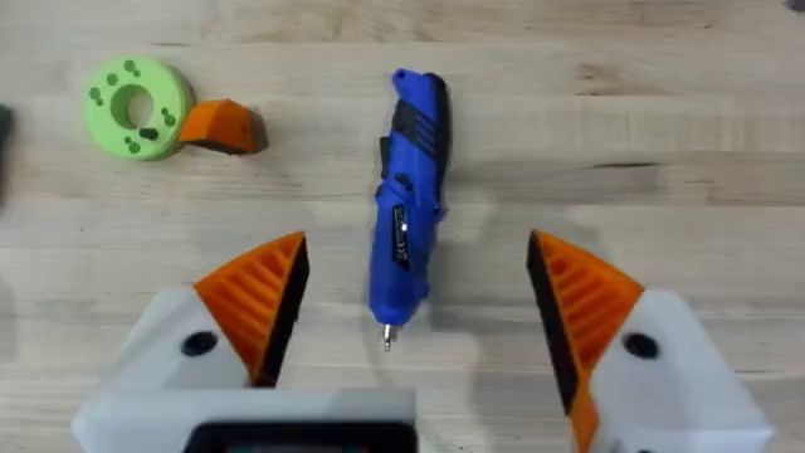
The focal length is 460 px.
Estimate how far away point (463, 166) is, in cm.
39.2
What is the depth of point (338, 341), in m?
0.403
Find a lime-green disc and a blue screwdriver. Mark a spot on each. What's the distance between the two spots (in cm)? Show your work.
Lime-green disc: at (132, 76), depth ≈ 38.5 cm
Blue screwdriver: at (415, 146), depth ≈ 35.7 cm
Offset across the image ≈ 24.5 cm
Depth offset = 38.5 − 35.7 = 2.8 cm
Distance = √(offset across the image² + depth offset²) = √(24.5² + 2.8²) = 24.7 cm
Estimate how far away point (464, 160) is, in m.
0.392
